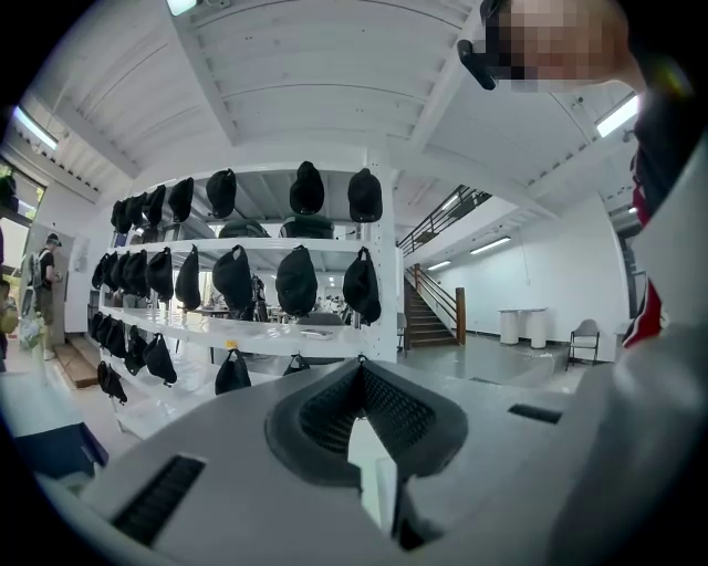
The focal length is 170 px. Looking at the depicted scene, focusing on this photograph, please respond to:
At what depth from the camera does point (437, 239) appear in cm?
415.1

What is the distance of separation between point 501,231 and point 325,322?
4.381 metres

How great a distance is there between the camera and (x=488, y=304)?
364.9 cm

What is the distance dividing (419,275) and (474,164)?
11.730 feet

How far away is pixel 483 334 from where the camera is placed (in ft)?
12.114

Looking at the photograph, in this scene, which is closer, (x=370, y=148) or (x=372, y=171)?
(x=372, y=171)

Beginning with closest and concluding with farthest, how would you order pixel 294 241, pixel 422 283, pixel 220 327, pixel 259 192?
pixel 294 241 → pixel 220 327 → pixel 259 192 → pixel 422 283

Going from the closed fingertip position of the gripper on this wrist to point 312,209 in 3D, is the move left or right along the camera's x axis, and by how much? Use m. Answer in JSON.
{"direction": "left", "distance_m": 0.199}

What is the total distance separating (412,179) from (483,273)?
10.882 feet

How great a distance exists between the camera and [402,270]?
325.8 centimetres

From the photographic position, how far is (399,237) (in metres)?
6.237

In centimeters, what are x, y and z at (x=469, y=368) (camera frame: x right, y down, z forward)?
(157.9, 124.7, 190.7)

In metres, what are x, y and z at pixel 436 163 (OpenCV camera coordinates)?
(0.844, -1.239, 1.454)

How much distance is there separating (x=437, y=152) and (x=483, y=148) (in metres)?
0.571

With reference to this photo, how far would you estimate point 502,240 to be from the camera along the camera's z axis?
2950 mm

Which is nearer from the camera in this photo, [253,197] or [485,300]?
[253,197]

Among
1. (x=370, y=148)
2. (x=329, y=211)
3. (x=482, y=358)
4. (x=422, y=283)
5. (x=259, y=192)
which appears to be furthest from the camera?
(x=422, y=283)

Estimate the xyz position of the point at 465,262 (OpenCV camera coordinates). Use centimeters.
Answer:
(325.3, -51.7, 447.4)

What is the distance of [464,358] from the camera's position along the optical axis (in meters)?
2.286

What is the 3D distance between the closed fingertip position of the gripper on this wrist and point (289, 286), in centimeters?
49.2

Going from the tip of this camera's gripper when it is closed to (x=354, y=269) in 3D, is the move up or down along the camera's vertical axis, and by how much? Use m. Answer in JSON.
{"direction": "up", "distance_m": 0.093}

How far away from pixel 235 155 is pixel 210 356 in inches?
96.87

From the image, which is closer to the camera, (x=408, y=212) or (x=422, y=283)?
(x=422, y=283)

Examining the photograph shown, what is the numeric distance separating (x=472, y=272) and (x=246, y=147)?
5427 millimetres

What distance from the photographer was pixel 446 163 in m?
1.466

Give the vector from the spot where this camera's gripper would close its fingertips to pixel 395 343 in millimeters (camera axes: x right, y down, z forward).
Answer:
(257, 381, 970)

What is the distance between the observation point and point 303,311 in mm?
597
